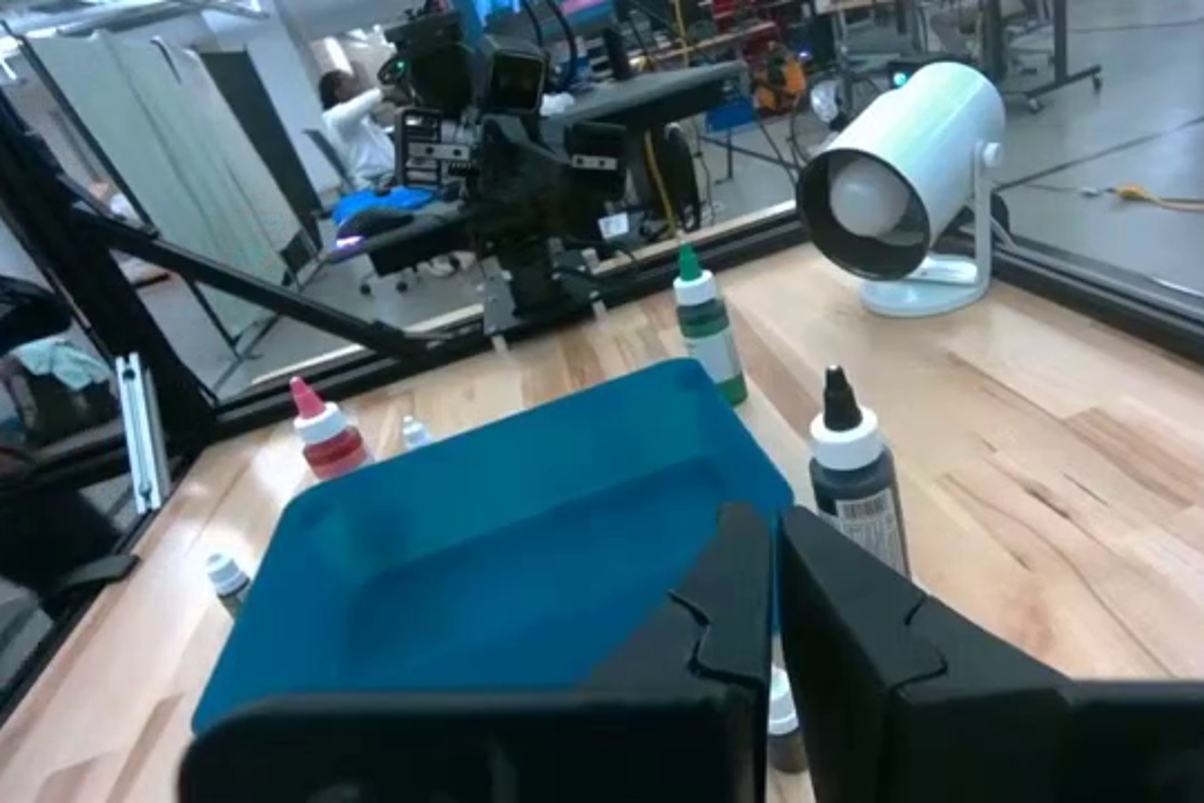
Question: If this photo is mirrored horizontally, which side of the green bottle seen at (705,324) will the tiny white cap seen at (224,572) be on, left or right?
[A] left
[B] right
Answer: B

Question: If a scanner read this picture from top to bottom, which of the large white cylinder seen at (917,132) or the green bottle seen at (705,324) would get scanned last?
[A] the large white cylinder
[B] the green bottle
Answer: B

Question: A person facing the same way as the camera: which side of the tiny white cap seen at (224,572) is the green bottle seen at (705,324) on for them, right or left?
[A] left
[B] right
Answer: B

